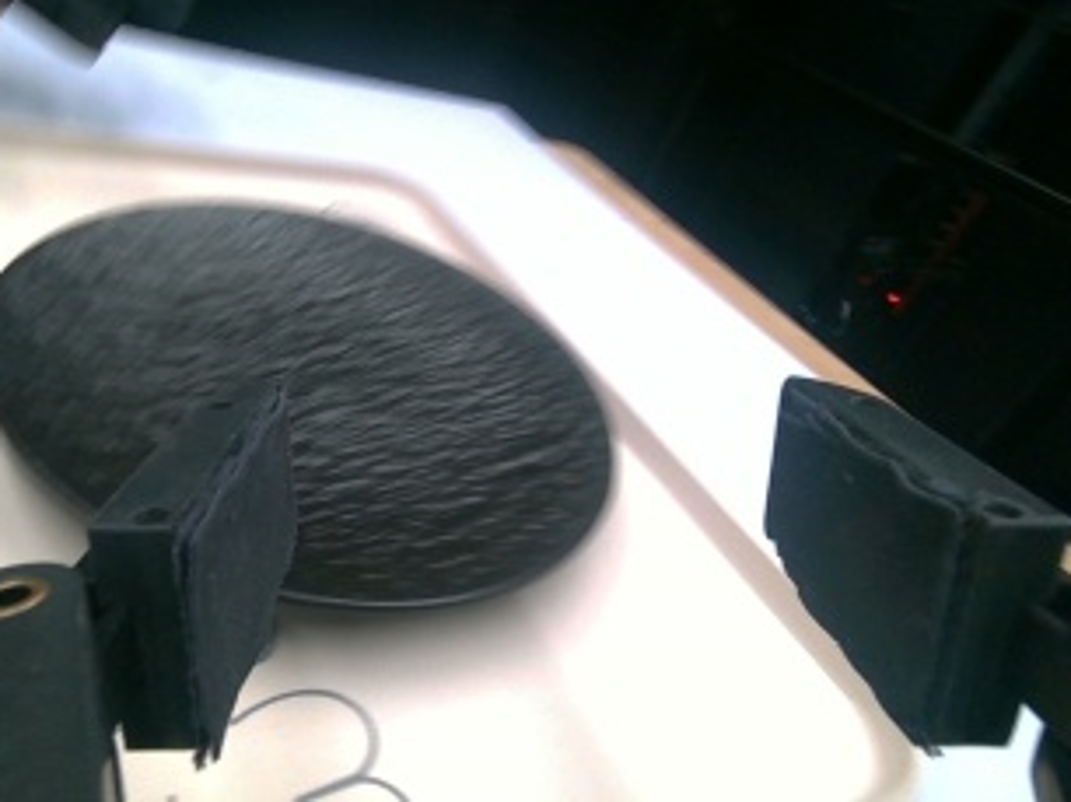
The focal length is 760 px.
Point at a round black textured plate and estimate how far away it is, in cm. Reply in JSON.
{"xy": [173, 302], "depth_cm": 27.2}
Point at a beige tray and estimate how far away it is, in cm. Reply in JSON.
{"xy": [642, 681], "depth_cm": 22.2}
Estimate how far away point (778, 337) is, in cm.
51.3
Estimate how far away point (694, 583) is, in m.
0.264
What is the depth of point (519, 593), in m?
0.234
